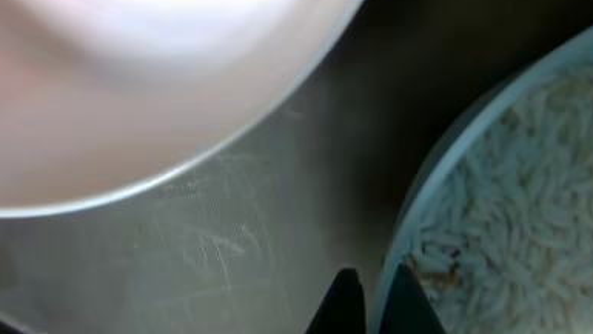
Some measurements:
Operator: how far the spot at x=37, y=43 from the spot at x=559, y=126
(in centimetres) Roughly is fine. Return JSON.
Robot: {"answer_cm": 11}
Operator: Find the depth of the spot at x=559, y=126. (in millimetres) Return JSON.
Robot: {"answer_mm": 99}
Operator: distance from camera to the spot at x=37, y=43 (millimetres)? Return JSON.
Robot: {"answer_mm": 116}
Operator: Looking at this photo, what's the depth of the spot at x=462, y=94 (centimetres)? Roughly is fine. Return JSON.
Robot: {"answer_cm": 11}
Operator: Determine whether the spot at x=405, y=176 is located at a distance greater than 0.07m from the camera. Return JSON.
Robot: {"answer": true}
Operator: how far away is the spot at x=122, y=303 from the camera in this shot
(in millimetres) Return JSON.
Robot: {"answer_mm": 136}
